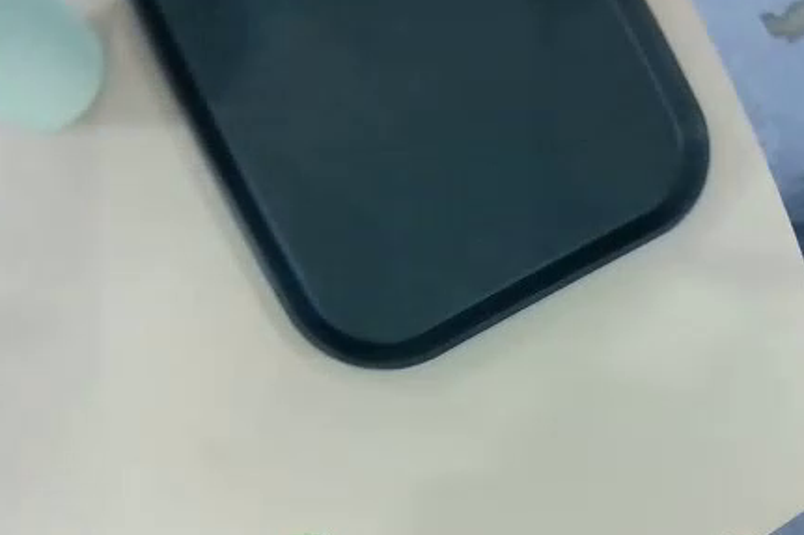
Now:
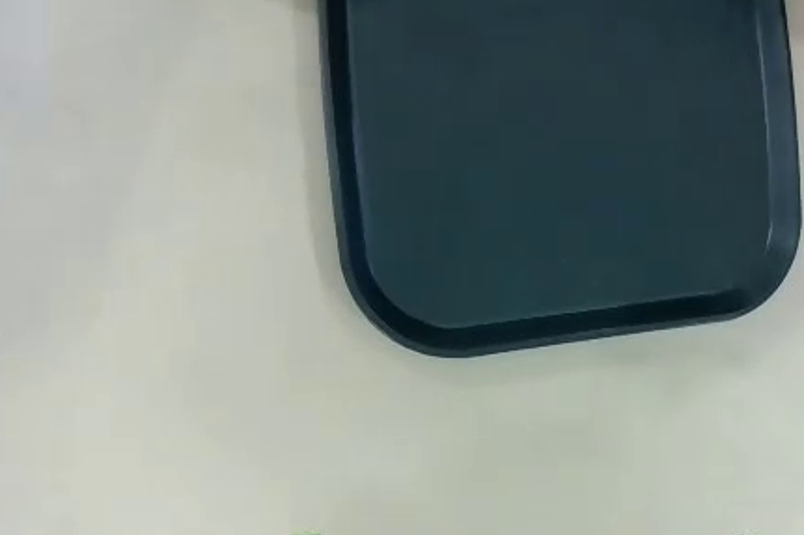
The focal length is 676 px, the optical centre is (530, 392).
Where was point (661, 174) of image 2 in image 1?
[548, 122]
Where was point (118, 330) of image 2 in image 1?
[133, 448]
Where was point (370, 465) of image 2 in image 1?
[389, 483]
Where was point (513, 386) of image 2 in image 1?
[489, 367]
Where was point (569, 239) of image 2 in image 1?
[486, 216]
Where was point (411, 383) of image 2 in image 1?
[395, 398]
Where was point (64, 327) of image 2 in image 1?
[89, 462]
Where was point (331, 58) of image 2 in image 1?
[210, 151]
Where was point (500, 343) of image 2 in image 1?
[457, 334]
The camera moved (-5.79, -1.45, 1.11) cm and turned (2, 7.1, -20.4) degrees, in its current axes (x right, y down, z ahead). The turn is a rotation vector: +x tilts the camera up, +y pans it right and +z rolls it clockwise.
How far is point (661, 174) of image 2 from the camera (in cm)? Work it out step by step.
Same point in image 1: (548, 122)
Lens distortion: too large to triangulate
Depth by eye ~ 36.6 cm
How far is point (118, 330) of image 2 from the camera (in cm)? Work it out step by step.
Same point in image 1: (133, 448)
Lens distortion: too large to triangulate
Depth by eye ~ 30.8 cm
